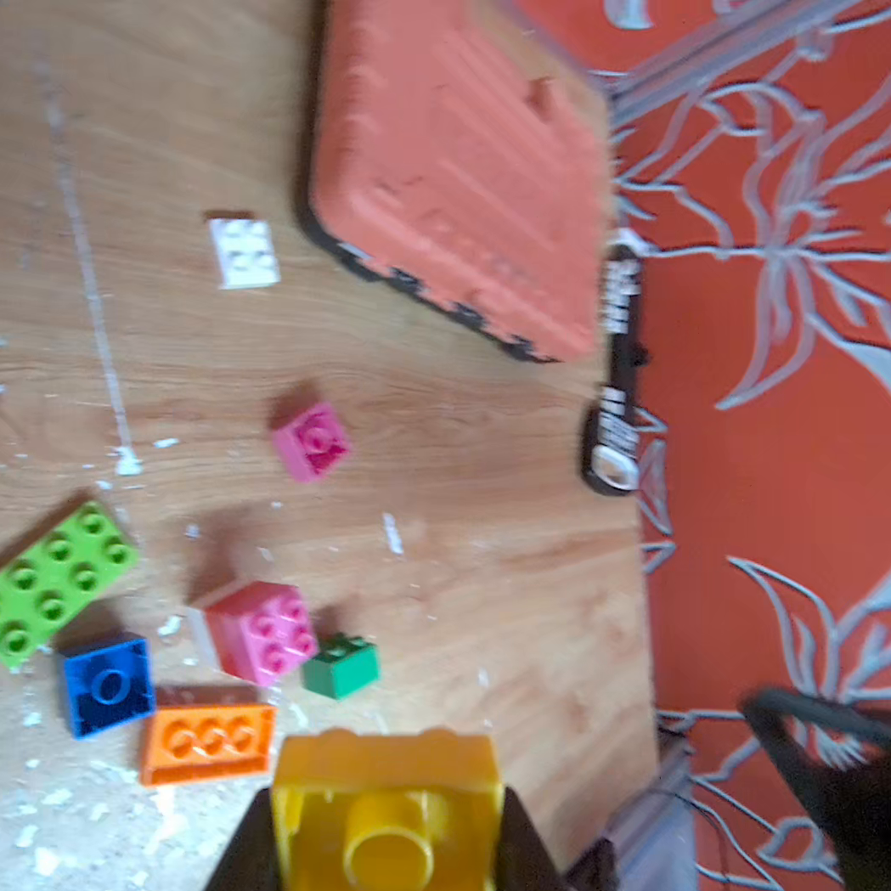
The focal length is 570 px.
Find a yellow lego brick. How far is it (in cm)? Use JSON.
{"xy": [385, 804], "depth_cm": 7.7}
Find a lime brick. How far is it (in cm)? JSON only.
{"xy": [22, 606], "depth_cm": 23.0}
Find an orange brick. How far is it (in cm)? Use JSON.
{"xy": [209, 741], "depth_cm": 28.2}
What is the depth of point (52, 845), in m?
0.241
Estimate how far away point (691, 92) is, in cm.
64.9
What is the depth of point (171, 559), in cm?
28.2
